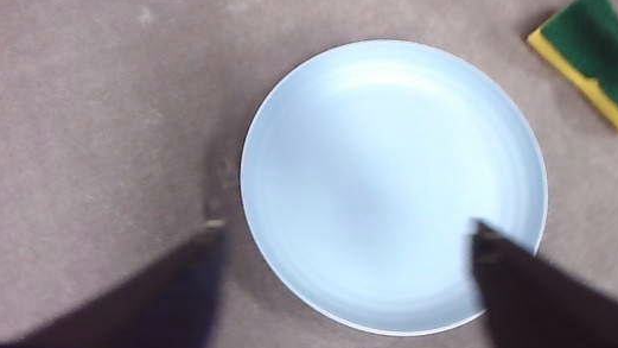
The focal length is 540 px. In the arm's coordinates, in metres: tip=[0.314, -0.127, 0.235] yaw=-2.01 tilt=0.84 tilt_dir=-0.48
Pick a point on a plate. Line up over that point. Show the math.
Plate: at (384, 145)
Where the gripper would land: (333, 344)
Offset right in the picture ≈ 0.035 m
Offset up in the picture ≈ 0.131 m
Picture right, in the arm's axes = (cos(yaw), sin(yaw)) = (cos(-2.01), sin(-2.01)) = (-0.425, -0.905)
Picture up, in the arm's axes = (-sin(yaw), cos(yaw)) = (0.905, -0.425)
Move = offset right × picture right + offset up × picture up = 0.035 × (-0.425, -0.905) + 0.131 × (0.905, -0.425) = (0.104, -0.087) m
Target = tip + move = (0.314, -0.127) + (0.104, -0.087) = (0.418, -0.214) m
Length of the move = √(0.104² + (-0.087)²) = 0.136 m
Lined up before moving (within 0.02 m)? 0.136 ≥ 0.02, so no
